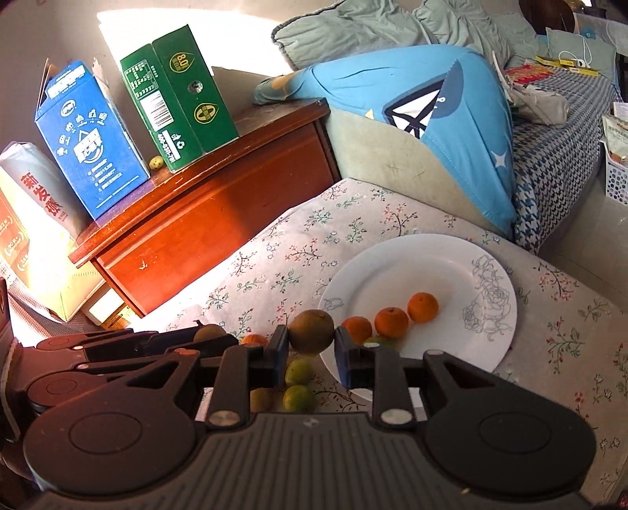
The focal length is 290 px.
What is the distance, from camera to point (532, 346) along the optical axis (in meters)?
0.199

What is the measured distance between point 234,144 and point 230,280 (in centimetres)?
20.7

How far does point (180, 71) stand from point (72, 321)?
21.04 inches

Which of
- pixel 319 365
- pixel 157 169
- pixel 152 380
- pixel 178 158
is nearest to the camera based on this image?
pixel 152 380

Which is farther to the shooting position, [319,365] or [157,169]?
[157,169]

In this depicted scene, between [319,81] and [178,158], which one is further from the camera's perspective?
[319,81]

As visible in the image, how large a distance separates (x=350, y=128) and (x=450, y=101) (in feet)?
0.687

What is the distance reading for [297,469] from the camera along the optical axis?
42 mm

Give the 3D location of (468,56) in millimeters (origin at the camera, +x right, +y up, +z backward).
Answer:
(163, 213, -211)

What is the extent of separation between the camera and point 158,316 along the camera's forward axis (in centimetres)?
43.6

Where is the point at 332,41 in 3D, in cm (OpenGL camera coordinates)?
(5.6, 55.0, -57.1)

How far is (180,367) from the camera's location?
0.079 meters

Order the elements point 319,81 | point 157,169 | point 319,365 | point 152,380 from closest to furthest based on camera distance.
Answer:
point 152,380 < point 319,365 < point 319,81 < point 157,169

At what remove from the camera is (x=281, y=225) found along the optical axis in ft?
1.602

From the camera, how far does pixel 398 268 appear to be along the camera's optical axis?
0.323 m

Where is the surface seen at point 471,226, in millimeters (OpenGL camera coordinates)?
(201, 46, -321)

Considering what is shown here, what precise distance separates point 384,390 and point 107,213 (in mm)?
519

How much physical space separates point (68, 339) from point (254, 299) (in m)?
0.255

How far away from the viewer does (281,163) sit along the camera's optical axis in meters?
0.472

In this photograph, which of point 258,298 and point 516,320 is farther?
point 258,298

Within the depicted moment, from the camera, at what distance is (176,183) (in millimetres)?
385

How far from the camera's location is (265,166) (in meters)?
0.459

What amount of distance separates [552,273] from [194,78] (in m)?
0.501
